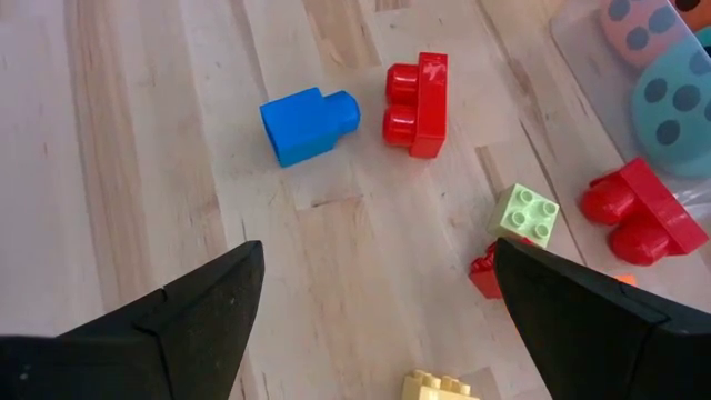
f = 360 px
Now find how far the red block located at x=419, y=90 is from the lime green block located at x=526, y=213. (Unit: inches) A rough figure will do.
around 4 inches

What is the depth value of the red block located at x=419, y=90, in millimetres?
around 230 millimetres

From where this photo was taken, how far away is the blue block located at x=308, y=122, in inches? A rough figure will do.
around 8 inches

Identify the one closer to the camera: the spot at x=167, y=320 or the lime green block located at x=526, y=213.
the spot at x=167, y=320

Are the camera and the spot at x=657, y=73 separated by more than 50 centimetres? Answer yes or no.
no

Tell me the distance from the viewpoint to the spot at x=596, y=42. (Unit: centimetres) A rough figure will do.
around 26 centimetres

